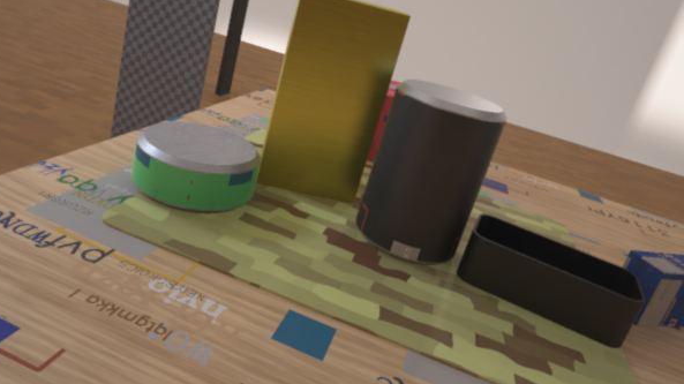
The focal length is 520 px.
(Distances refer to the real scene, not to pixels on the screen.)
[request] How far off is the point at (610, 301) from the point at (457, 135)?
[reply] Around 13 cm
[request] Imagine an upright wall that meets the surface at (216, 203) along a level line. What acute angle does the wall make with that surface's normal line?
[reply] Around 90 deg
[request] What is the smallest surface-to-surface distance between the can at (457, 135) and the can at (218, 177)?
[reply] Around 8 cm
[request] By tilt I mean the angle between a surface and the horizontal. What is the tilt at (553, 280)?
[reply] Around 90 deg
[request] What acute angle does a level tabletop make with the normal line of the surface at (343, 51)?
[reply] Around 0 deg
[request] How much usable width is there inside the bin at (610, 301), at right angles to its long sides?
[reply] Around 5 cm
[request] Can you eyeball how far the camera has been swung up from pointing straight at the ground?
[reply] Around 68 deg
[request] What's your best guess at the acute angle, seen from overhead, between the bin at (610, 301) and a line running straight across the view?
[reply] Around 23 deg
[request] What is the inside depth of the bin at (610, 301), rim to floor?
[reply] Around 3 cm
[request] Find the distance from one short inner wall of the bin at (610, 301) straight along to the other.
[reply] Around 10 cm
